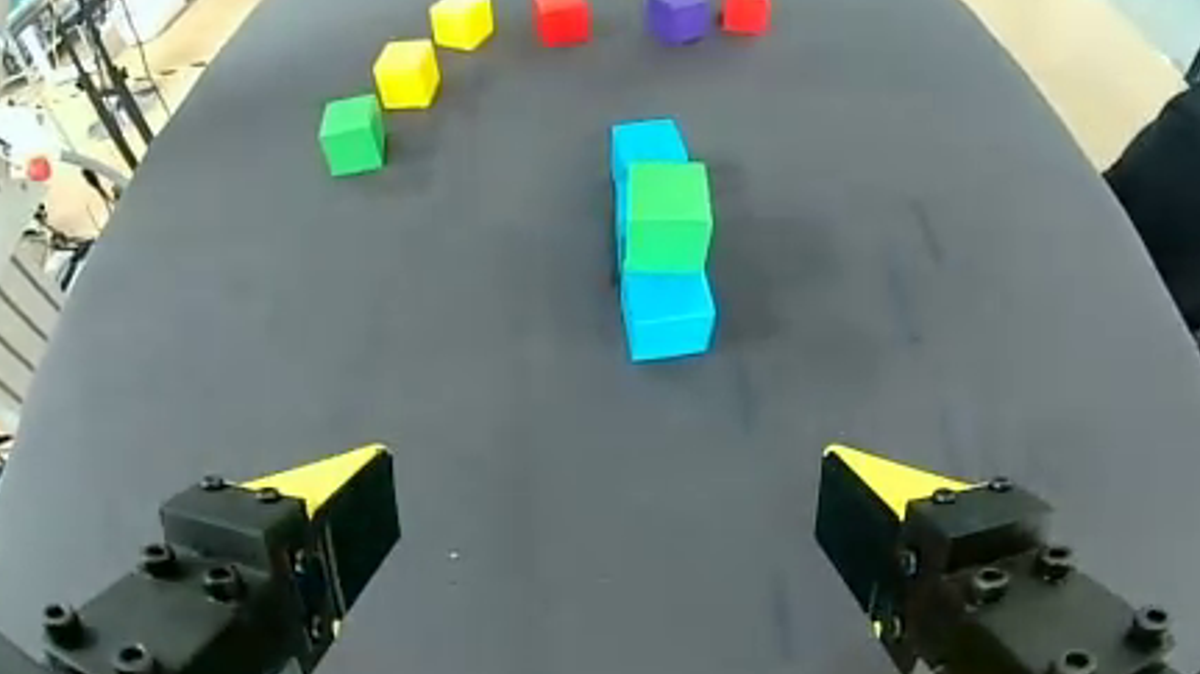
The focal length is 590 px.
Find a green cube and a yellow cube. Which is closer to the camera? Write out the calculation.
Green cube: pixel (669, 226), depth: about 20.2 cm
Yellow cube: pixel (463, 12), depth: about 35.5 cm
Comparison: 20.2 < 35.5
Closer: green cube
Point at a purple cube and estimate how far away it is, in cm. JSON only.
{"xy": [680, 18], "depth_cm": 36.3}
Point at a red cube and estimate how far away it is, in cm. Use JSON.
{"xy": [563, 12], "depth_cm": 36.1}
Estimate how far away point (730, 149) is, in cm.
31.2
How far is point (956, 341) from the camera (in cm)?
23.3
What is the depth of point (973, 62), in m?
0.39
